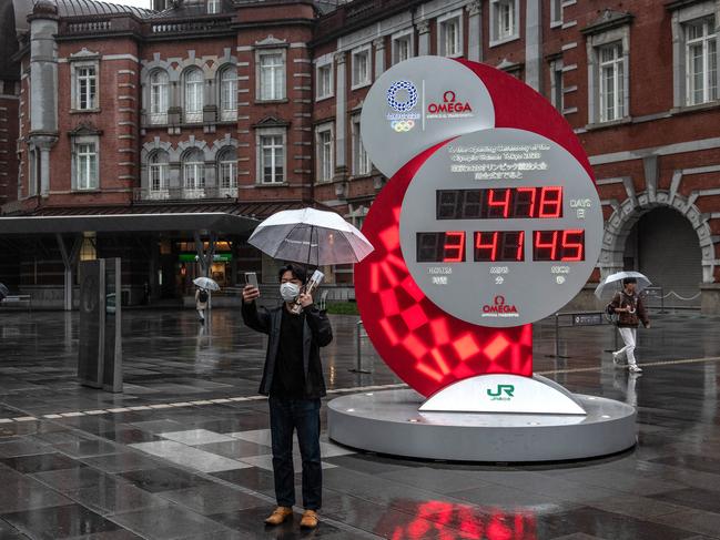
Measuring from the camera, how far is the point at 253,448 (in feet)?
29.6

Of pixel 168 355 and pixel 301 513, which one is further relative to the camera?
pixel 168 355

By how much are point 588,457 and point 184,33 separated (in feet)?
147

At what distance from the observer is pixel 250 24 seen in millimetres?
47062

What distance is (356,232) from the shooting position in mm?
7488

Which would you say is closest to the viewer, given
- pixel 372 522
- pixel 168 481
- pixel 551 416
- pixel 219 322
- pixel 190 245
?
pixel 372 522

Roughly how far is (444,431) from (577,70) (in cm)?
2636

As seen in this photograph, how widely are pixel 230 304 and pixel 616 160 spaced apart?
73.6 feet

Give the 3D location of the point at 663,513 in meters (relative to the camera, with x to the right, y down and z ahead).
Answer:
(2.18, 1.75, 6.55)

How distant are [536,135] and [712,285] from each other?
824 inches

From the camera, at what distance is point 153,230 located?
131 ft

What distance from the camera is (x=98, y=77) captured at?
4931cm

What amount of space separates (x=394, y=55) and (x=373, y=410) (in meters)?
34.8

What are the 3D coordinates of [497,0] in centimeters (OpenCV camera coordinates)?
(549, -1075, 3638)

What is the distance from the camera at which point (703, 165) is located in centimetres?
2820

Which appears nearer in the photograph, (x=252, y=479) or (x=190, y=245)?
(x=252, y=479)

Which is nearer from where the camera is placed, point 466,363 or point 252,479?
point 252,479

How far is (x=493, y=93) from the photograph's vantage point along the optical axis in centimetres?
1008

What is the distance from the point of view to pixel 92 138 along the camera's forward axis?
162 ft

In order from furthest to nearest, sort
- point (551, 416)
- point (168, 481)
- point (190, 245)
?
point (190, 245)
point (551, 416)
point (168, 481)

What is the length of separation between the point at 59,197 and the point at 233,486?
4495 centimetres

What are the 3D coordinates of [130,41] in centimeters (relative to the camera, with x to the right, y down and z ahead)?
(-1238, -1232, 4916)

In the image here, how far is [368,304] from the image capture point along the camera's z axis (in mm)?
9992
